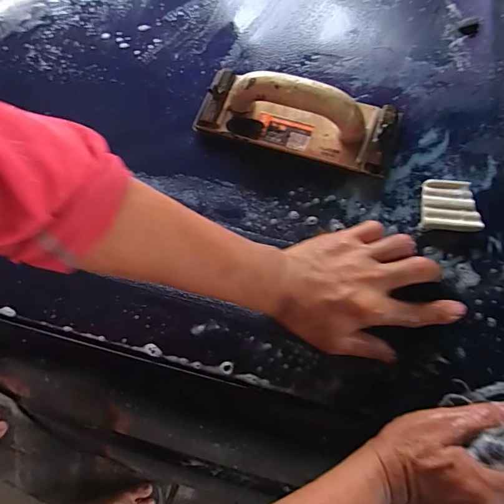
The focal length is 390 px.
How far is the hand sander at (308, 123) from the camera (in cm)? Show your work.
Endpoints: (206, 92), (395, 142)
Real size: about 21.6 cm
Size in the image = sqrt((395 - 206)^2 + (142 - 92)^2) = 196 px
Depth = focal length * real size / size in the image = 390 * 21.6 / 196 = 43.0 cm
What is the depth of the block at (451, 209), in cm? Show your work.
Endpoints: (418, 225), (484, 225)
Real size: about 6.7 cm
Size in the image = 484 - 418 = 66 px
Depth = focal length * real size / size in the image = 390 * 6.7 / 66 = 39.6 cm
